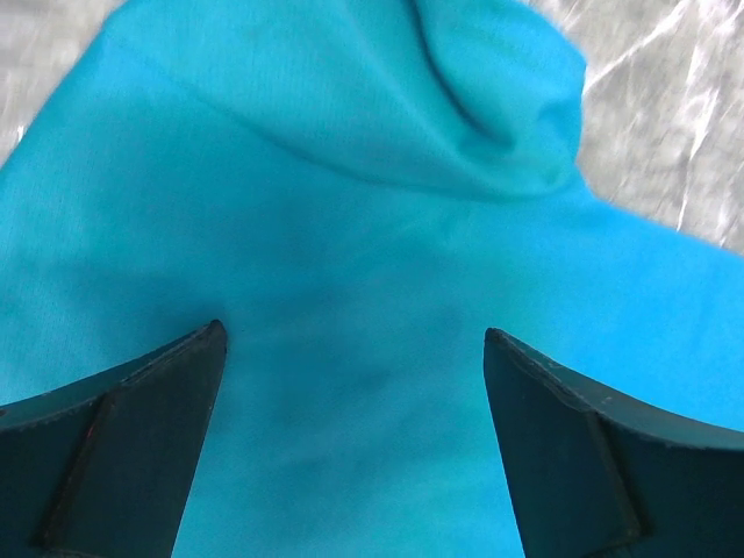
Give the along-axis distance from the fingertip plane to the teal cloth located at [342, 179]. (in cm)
4.5 centimeters

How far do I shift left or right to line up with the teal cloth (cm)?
0.4 centimeters to the left

